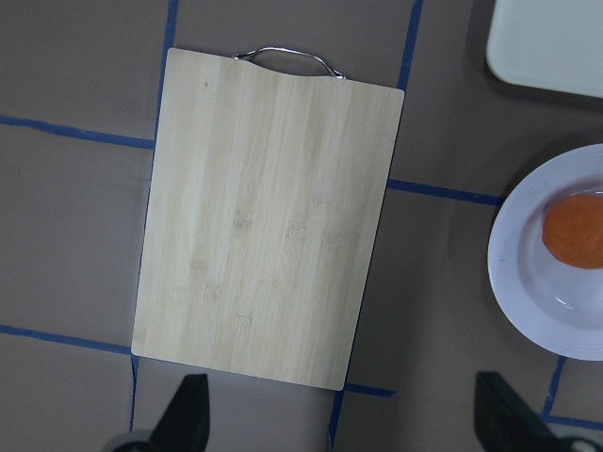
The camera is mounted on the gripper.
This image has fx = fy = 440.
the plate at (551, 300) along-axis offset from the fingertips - 310 mm.
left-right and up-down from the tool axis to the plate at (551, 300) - Right 253 mm, down 57 mm.
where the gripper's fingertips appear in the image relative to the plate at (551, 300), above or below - Below.
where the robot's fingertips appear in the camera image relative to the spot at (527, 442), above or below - Above.
